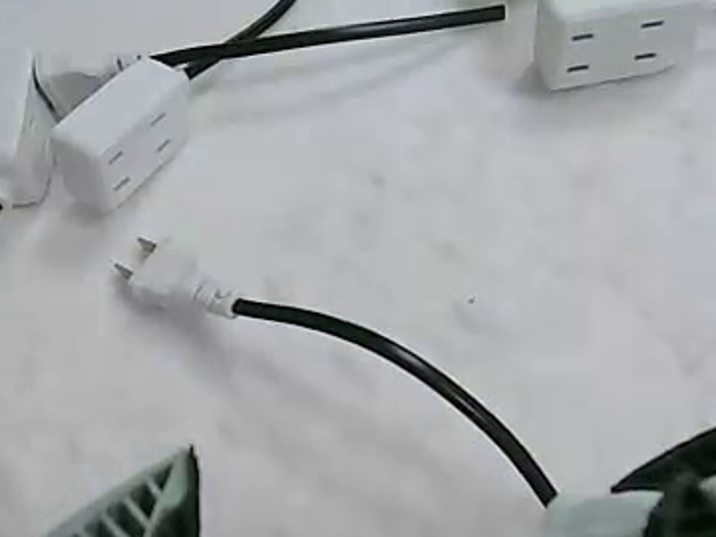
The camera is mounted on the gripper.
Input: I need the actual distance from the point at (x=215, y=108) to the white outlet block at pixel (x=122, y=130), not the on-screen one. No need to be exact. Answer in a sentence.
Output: From the point at (x=215, y=108) to the white outlet block at pixel (x=122, y=130) it is 4 cm.
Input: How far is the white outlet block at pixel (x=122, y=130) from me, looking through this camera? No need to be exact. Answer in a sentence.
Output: The camera sees the white outlet block at pixel (x=122, y=130) at a depth of 29 cm.
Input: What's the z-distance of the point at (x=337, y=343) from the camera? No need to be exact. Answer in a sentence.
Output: Seen from the camera, the point at (x=337, y=343) lies at a depth of 27 cm.
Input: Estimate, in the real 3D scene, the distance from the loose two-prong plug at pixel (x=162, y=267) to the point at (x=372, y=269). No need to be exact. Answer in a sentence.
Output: The 3D distance between the loose two-prong plug at pixel (x=162, y=267) and the point at (x=372, y=269) comes to 7 cm.
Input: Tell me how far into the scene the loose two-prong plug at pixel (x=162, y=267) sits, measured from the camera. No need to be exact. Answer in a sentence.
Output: The loose two-prong plug at pixel (x=162, y=267) appears at a camera distance of 28 cm.
